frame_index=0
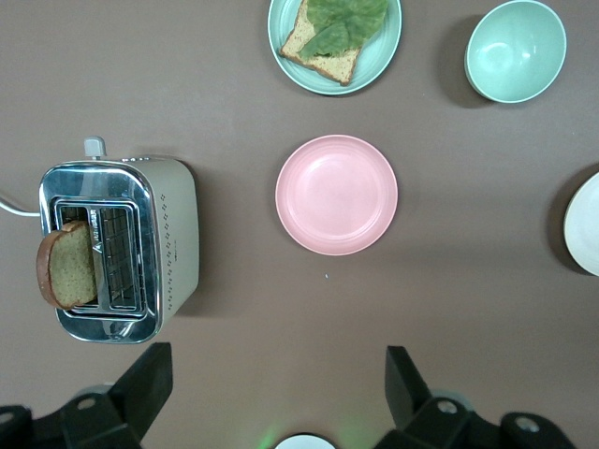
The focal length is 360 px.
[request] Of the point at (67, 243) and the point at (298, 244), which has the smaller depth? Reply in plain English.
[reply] The point at (67, 243) is closer.
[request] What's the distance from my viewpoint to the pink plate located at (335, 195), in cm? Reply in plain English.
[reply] The pink plate located at (335, 195) sits about 61.5 cm away.
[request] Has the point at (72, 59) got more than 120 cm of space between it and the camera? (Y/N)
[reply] N
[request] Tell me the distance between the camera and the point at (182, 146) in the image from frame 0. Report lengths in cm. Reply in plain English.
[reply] About 60.8 cm from the camera.
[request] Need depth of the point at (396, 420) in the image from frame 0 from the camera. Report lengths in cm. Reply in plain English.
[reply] The camera is 13.2 cm from the point at (396, 420) in the image from frame 0.
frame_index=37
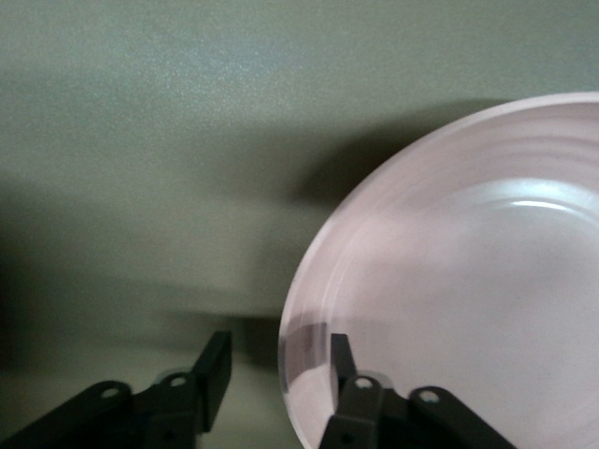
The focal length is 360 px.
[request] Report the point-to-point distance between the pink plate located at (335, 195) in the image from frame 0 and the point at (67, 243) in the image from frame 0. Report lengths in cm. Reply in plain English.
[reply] My estimate is 39.3 cm.
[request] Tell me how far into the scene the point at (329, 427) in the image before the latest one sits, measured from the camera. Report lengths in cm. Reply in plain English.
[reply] 71.3 cm or so.
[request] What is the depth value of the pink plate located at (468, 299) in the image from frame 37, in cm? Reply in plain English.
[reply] Close to 15.8 cm.
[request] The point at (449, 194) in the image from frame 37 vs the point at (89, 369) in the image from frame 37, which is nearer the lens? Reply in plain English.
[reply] Closer: the point at (449, 194) in the image from frame 37
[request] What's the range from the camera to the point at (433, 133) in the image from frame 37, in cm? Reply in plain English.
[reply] Somewhere near 12.3 cm.
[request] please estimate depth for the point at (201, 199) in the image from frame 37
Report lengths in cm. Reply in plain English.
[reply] I'd say 15.0 cm.
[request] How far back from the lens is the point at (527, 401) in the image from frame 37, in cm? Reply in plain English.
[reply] The camera is 17.2 cm from the point at (527, 401) in the image from frame 37.
